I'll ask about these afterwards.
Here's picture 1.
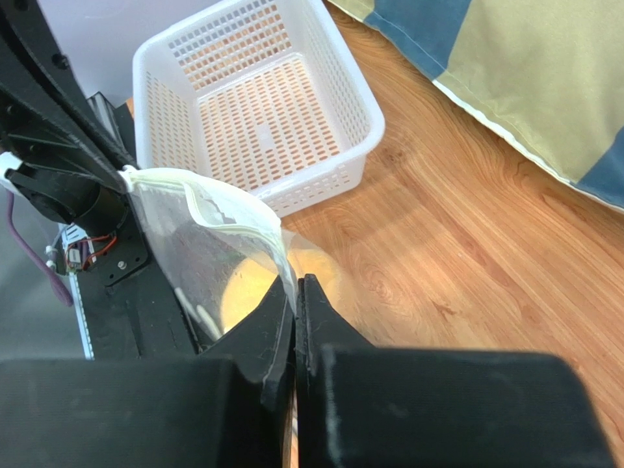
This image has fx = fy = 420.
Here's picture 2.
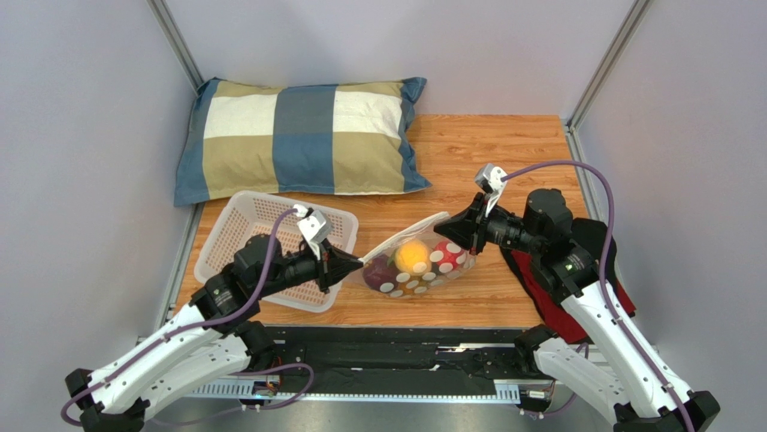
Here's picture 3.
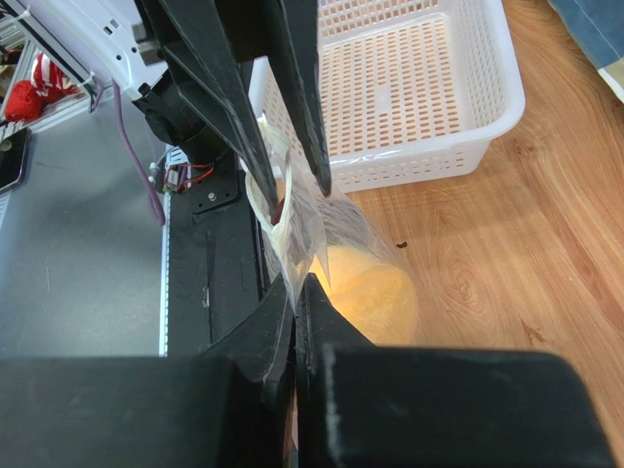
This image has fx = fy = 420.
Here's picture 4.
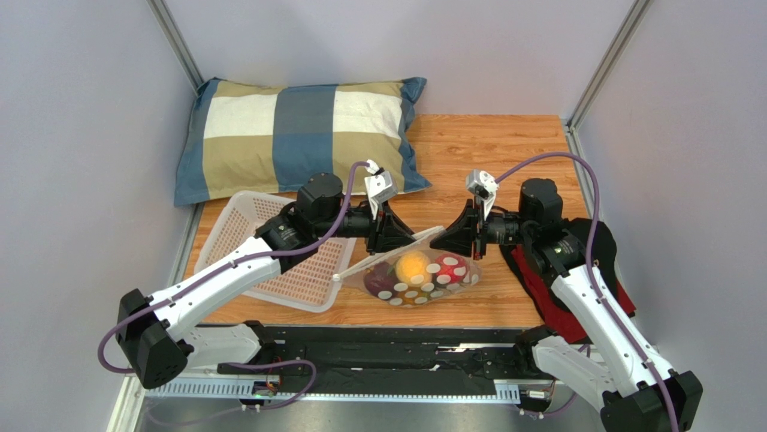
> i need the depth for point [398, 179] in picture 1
48.8 cm
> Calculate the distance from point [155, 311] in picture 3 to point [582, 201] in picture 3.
46.9 cm
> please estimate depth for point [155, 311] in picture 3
49.8 cm
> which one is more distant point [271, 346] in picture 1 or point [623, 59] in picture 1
Point [623, 59] in picture 1
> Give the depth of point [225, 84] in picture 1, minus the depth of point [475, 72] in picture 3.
18.6 cm
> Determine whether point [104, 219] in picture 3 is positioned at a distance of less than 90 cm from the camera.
Yes
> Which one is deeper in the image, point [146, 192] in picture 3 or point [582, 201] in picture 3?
Point [146, 192] in picture 3
